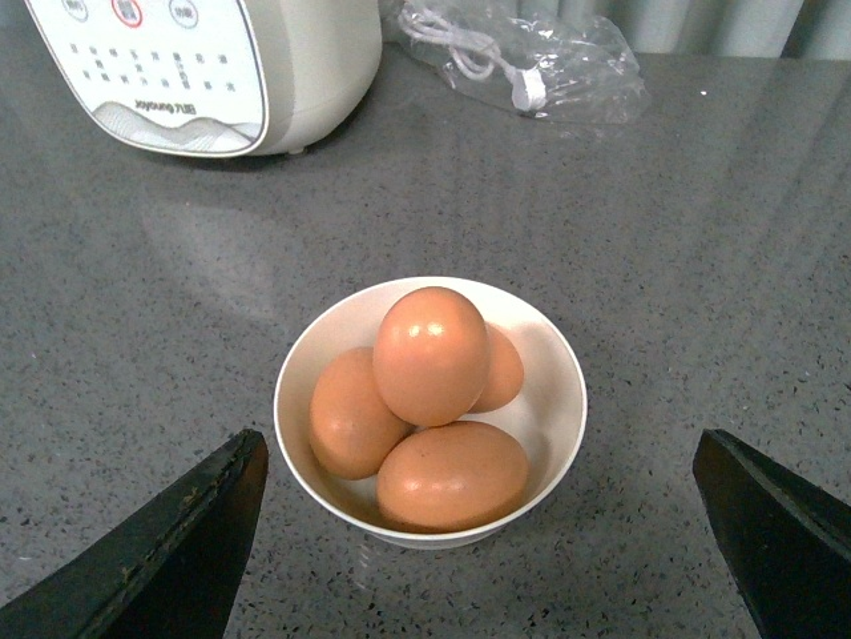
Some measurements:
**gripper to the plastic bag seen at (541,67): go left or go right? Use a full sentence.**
To reach the plastic bag seen at (541,67), the hand has to go right.

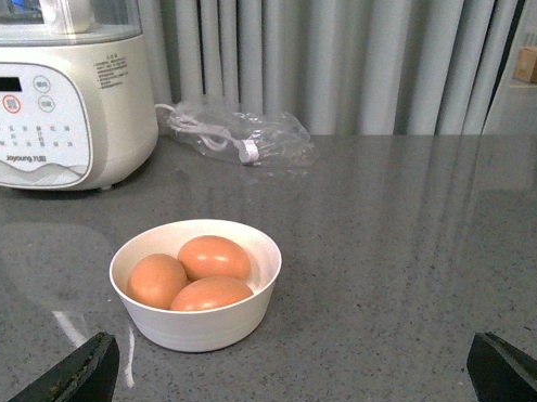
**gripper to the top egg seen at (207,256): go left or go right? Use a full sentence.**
To reach the top egg seen at (207,256), the hand has to go left.

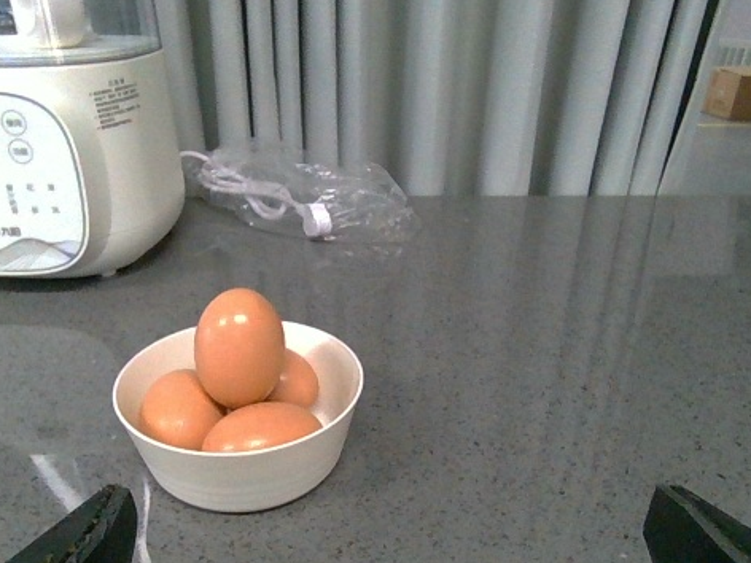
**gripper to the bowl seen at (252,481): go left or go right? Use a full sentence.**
To reach the bowl seen at (252,481), the hand has to go left.

